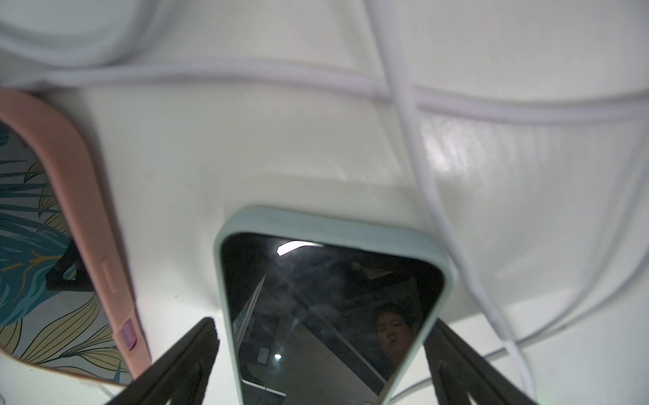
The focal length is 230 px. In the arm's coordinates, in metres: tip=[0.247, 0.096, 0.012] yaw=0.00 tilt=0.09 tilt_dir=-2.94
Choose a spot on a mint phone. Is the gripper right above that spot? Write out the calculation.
Mint phone: at (327, 298)
Where the gripper would land: (321, 329)
Error right in the image ~ 0.002 m
Error up in the image ~ 0.026 m
Image right, in the arm's axes = (cos(yaw), sin(yaw)) = (cos(0.00), sin(0.00)) = (1.000, 0.000)
Image up, in the arm's axes = (-sin(yaw), cos(yaw)) = (0.000, 1.000)
Move = error right * image right + error up * image up = 0.002 * (1.000, 0.000) + 0.026 * (0.000, 1.000) = (0.002, 0.026) m
Target = tip + move = (0.247, 0.096) + (0.002, 0.026) = (0.249, 0.122) m
Length of the move = sqrt(0.002**2 + 0.026**2) = 0.026 m
Lined up (within 0.02 m)? 0.026 >= 0.02, so no
